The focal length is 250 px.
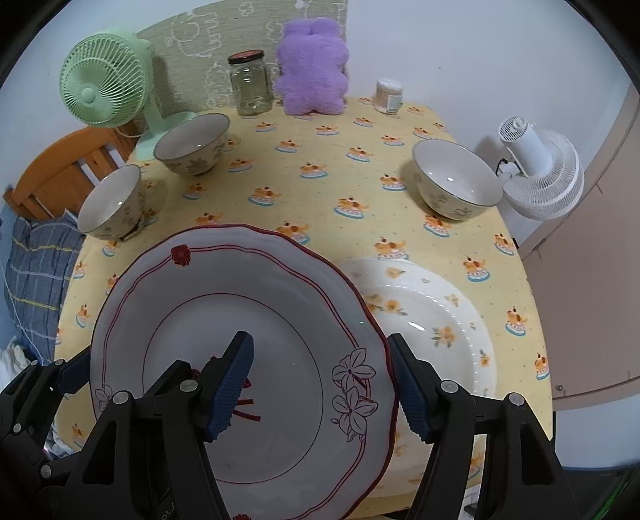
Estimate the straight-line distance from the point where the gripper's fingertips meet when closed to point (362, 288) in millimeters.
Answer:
95

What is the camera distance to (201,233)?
126 mm

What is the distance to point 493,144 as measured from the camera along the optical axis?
0.556 m

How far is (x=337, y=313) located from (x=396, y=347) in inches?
1.21

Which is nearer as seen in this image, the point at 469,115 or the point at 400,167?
the point at 400,167

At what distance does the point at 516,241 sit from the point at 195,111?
1557 millimetres

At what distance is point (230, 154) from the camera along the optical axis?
364 millimetres

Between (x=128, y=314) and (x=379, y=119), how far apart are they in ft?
1.668

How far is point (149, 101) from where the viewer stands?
0.311 metres

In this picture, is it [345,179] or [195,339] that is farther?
[345,179]

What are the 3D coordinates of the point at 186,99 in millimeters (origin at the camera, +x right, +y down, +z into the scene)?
(-323, -428, 425)

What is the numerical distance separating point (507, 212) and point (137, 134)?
1.438 m

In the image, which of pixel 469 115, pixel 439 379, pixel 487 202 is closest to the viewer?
pixel 439 379

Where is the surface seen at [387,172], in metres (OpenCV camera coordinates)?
(0.104, -0.153, 0.337)

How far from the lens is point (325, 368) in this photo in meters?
0.113

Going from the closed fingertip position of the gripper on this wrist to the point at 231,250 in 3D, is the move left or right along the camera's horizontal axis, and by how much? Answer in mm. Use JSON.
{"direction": "left", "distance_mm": 49}

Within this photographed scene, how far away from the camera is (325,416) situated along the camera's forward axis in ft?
0.352

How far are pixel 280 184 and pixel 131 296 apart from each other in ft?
0.836

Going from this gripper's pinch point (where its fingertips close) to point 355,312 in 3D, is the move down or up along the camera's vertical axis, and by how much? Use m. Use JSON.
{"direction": "up", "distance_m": 0.020}

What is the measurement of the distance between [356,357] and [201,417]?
2.69 inches

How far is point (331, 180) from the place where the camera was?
0.328m

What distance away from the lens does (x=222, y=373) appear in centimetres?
8.2

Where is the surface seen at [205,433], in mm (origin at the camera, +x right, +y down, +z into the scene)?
(-36, 50, 60)

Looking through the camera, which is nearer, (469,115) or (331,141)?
(331,141)

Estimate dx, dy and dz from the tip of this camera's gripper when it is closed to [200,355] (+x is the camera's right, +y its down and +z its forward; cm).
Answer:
(-7.1, 1.2, 0.0)

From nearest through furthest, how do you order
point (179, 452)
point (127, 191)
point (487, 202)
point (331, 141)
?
point (179, 452)
point (487, 202)
point (127, 191)
point (331, 141)

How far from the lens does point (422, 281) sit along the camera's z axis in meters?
0.212
